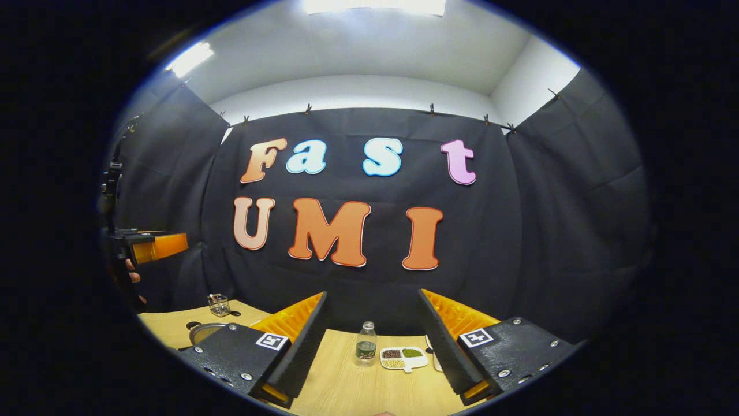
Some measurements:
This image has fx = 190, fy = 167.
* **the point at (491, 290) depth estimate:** 0.600 metres.
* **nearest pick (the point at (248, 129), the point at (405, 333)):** The point at (405, 333).
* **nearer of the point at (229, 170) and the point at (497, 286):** The point at (497, 286).
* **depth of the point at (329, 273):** 0.643 metres.
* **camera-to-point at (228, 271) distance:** 0.678 metres.
